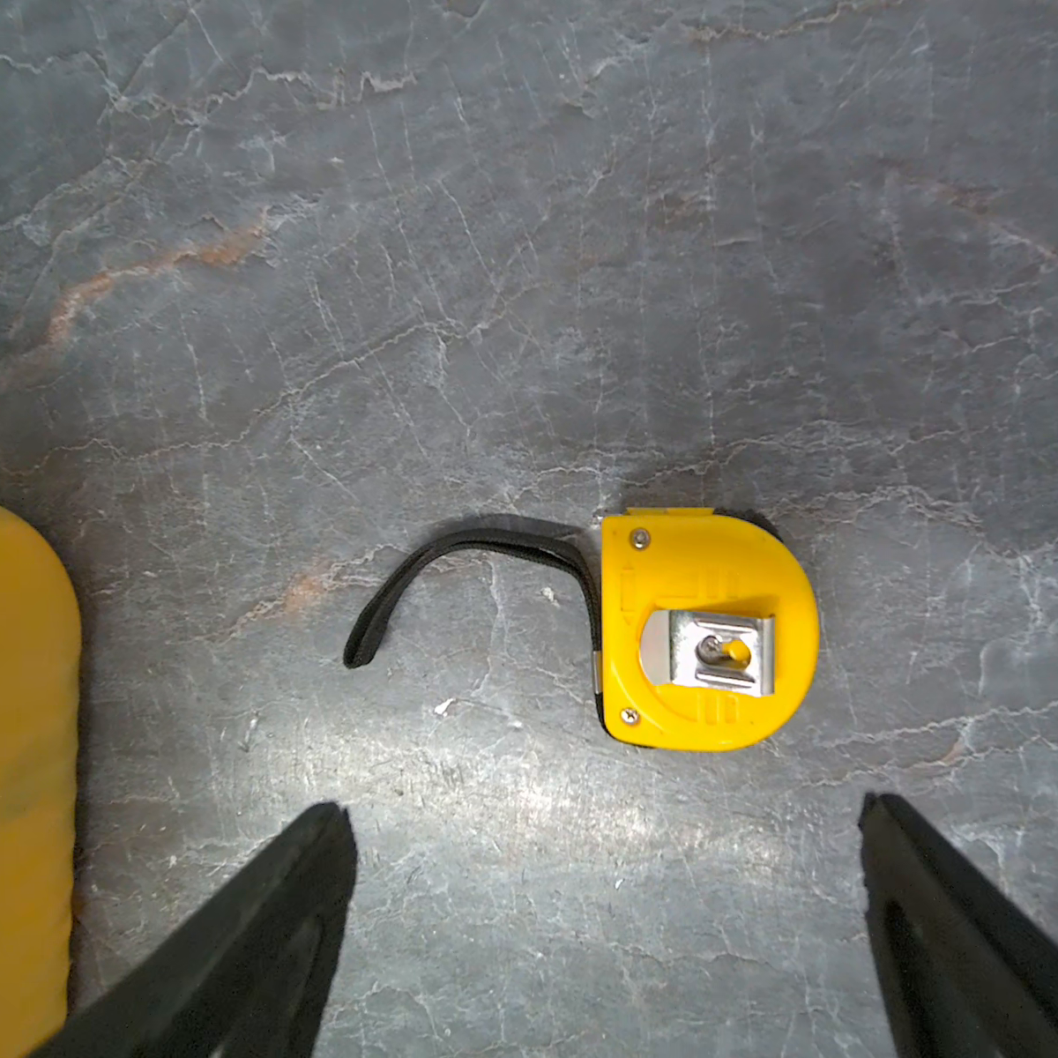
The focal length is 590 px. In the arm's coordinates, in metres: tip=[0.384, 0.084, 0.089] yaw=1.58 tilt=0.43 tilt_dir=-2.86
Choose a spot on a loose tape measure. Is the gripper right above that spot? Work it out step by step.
Loose tape measure: at (711, 631)
Going straight down, the gripper lands at: (632, 715)
Gap right in the picture ≈ 0.020 m
Gap up in the picture ≈ 0.021 m
Picture right, in the arm's axes = (cos(yaw), sin(yaw)) = (cos(1.58), sin(1.58)) = (-0.009, 1.000)
Picture up, in the arm's axes = (-sin(yaw), cos(yaw)) = (-1.000, -0.009)
Move = gap right * picture right + gap up * picture up = 0.020 * (-0.009, 1.000) + 0.021 * (-1.000, -0.009) = (-0.021, 0.020) m
Goal = tip + move = (0.384, 0.084) + (-0.021, 0.020) = (0.363, 0.104) m
Distance to move = sqrt((-0.021)^2 + 0.020^2) = 0.029 m
Lined up (within 0.02 m)? 0.029 >= 0.02, so no
